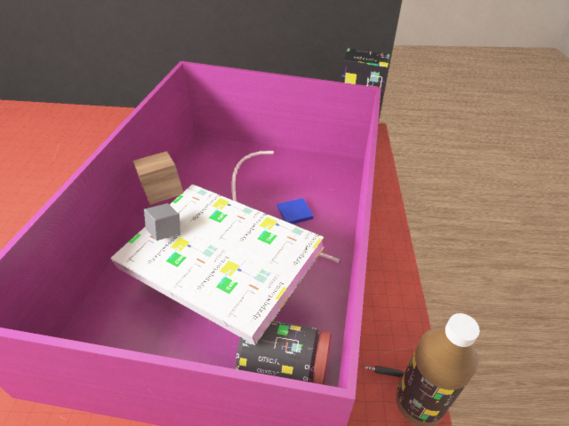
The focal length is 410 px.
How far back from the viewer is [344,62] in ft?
2.774

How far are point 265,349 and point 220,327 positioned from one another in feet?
0.395

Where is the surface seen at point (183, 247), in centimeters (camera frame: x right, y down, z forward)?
(-13.9, 4.8, 58.9)

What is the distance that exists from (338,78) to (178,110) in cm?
45.6

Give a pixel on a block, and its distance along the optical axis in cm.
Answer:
[162,221], 57.4 cm

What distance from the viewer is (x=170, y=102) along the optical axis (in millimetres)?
806

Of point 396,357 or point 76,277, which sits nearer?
point 396,357

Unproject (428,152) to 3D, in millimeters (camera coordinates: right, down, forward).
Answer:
(824, -348, 2289)

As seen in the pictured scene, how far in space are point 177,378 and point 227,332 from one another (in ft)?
0.639

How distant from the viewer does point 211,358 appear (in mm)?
564

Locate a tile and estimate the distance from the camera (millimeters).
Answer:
(295, 211), 759 millimeters

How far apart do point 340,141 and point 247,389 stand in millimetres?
603

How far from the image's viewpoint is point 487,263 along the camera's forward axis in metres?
1.705

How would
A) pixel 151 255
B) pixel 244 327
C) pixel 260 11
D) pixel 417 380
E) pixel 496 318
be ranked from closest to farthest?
pixel 417 380
pixel 244 327
pixel 151 255
pixel 260 11
pixel 496 318

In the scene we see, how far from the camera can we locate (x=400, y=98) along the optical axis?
8.953 ft

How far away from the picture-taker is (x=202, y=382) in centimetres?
39.4

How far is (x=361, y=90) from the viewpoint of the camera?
31.00 inches

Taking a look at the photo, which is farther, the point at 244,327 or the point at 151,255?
the point at 151,255

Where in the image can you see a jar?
(287, 352)

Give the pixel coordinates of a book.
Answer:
[224,261]

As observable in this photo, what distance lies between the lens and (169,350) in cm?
57.4
